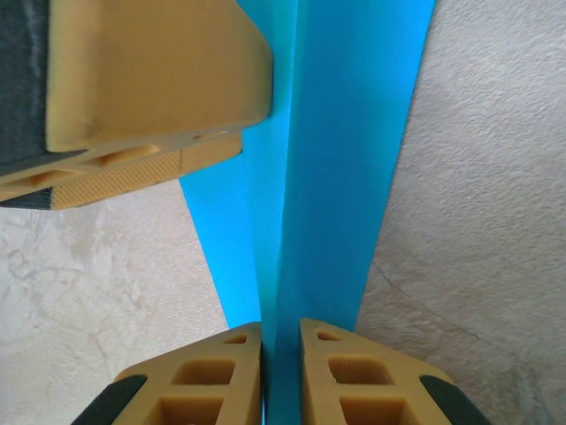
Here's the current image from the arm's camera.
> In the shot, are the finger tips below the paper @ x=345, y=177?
yes
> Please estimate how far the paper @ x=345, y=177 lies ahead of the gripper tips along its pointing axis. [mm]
6 millimeters
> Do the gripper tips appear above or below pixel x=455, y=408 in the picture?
above
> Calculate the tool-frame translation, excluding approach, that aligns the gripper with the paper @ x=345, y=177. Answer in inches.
right: 0.5 inches, then up: 1.7 inches
